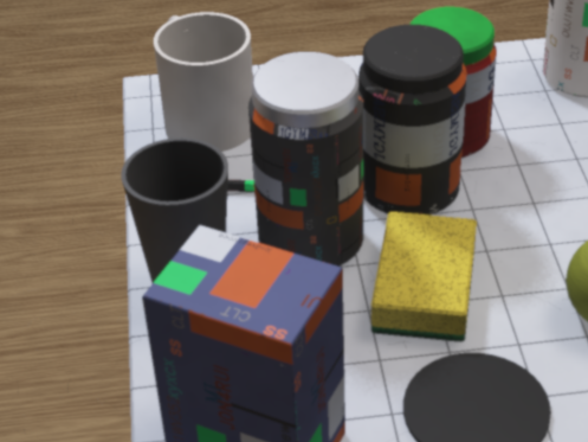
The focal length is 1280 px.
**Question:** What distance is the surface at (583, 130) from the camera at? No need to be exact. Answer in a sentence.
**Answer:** The camera is separated from the surface at (583, 130) by 41 inches.

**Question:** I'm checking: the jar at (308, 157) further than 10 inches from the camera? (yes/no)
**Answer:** Yes.

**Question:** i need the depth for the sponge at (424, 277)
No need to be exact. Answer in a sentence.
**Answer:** Along the camera's viewing axis, the sponge at (424, 277) is 35 inches out.

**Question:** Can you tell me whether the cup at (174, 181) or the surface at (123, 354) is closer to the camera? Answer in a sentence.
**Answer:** The cup at (174, 181) and the surface at (123, 354) differ in depth, and the closer of them is the cup at (174, 181).

